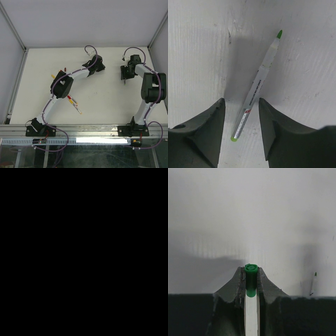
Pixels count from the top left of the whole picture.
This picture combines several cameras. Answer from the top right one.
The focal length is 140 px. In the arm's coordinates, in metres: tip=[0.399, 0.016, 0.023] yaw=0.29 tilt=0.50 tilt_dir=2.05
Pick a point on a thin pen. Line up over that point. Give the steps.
Thin pen: at (258, 85)
Where the gripper would land: (242, 99)
Gap right in the image ~ 0.018 m
Gap up in the image ~ 0.018 m
Image right, in the arm's axes = (cos(yaw), sin(yaw)) = (cos(0.29), sin(0.29)) = (0.958, 0.286)
Image up, in the arm's axes = (-sin(yaw), cos(yaw)) = (-0.286, 0.958)
Move = gap right * image right + gap up * image up = 0.018 * (0.958, 0.286) + 0.018 * (-0.286, 0.958) = (0.012, 0.022) m
Goal = tip + move = (0.399, 0.016) + (0.012, 0.022) = (0.411, 0.038) m
Distance to move = sqrt(0.012**2 + 0.022**2) = 0.025 m
Lined up before moving (within 0.02 m)? 0.025 >= 0.02, so no
